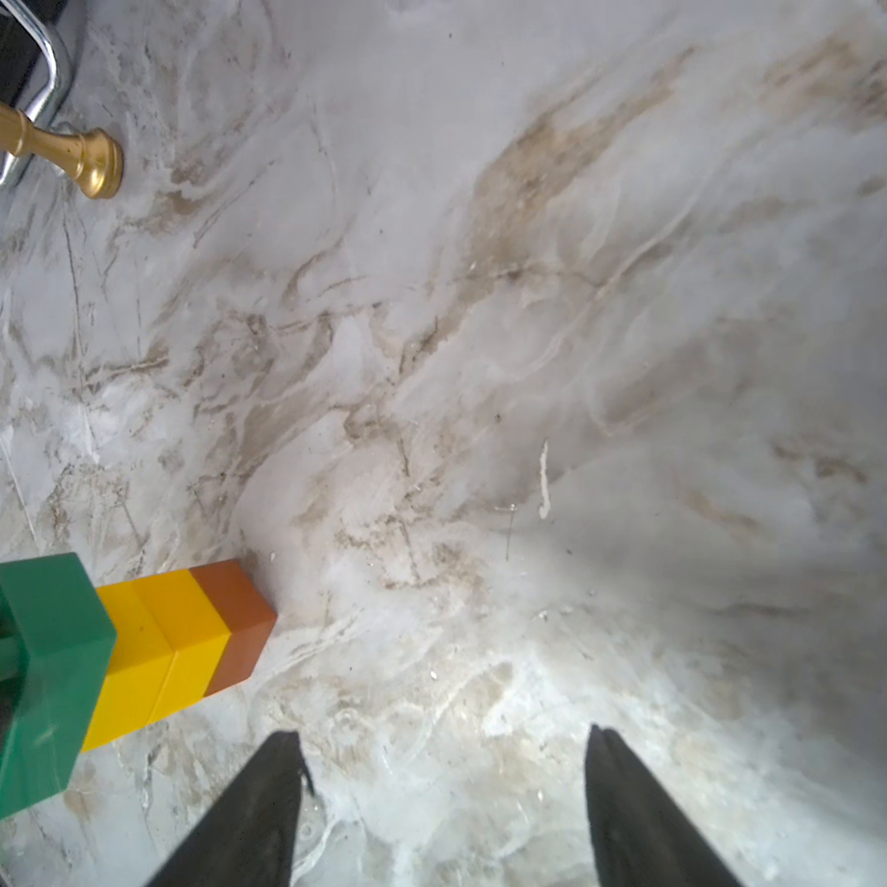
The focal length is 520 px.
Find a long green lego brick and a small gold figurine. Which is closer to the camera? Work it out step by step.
Long green lego brick: pixel (46, 620), depth ≈ 13.2 cm
Small gold figurine: pixel (87, 156), depth ≈ 23.3 cm
Depths: 13.2 < 23.3
Closer: long green lego brick
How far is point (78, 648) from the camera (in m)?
0.132
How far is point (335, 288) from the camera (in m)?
0.172
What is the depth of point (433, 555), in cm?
15.3
